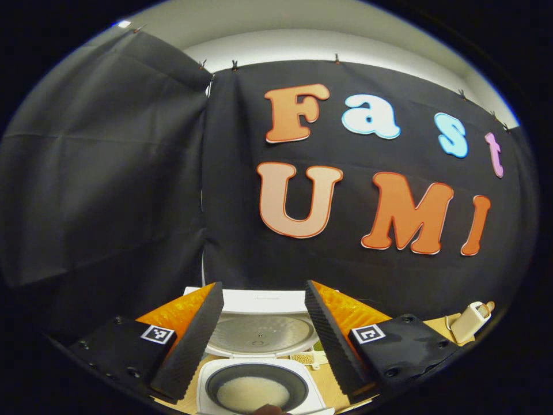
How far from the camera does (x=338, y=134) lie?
0.629 meters

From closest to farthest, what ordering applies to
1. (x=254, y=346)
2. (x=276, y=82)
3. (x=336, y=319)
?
(x=336, y=319) < (x=254, y=346) < (x=276, y=82)

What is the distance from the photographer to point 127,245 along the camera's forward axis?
17.53 inches

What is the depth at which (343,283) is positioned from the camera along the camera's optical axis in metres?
0.644

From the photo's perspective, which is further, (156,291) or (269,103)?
(269,103)

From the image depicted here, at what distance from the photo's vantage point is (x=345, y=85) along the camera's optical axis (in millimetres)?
597

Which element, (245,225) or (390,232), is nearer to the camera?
(390,232)

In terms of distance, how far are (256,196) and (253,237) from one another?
20.1 centimetres

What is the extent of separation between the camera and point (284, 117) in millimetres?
687

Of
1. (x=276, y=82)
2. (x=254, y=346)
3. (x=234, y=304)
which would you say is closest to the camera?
(x=234, y=304)

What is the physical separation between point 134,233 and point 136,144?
1.123 ft

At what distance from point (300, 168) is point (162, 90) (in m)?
0.690

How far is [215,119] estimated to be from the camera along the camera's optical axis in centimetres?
77.3

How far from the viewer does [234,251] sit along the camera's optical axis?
0.817 m

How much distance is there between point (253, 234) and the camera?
782 millimetres

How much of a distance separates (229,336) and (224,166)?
0.737m

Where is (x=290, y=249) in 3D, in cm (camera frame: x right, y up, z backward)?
(5.8, -18.9, -71.7)

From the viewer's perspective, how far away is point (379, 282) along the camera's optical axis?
23.30 inches

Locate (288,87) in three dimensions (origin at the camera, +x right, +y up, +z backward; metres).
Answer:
(0.069, 0.621, -0.670)

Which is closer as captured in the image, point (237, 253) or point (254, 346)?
point (254, 346)

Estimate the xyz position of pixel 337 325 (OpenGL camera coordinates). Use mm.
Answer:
(36, -74, -79)

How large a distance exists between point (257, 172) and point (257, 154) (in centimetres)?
9.0

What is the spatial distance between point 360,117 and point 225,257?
924mm
